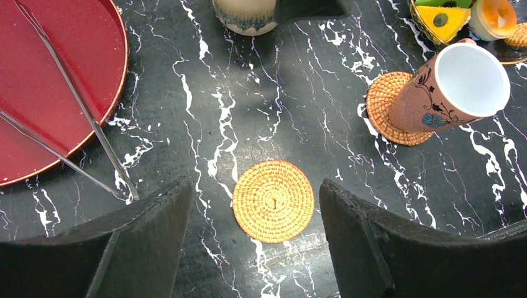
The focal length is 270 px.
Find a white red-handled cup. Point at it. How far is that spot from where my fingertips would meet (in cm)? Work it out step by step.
Where the fingertips would meet: pixel (254, 183), depth ~ 14.9 cm
White red-handled cup: pixel (457, 87), depth ~ 27.7 cm
Ahead = object depth - fingertip depth = 27.7 - 14.9 = 12.8 cm
Right of the fingertips ~ 21.0 cm
Down from the fingertips ~ -8.5 cm
Distance = sqrt(ahead**2 + right**2 + down**2) = sqrt(12.8**2 + 21.0**2 + (-8.5)**2) = 26.0 cm
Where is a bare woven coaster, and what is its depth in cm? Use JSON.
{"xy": [273, 200], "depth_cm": 32.4}
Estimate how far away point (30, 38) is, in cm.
33.4
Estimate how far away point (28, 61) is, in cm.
32.8
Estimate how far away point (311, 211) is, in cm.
32.5
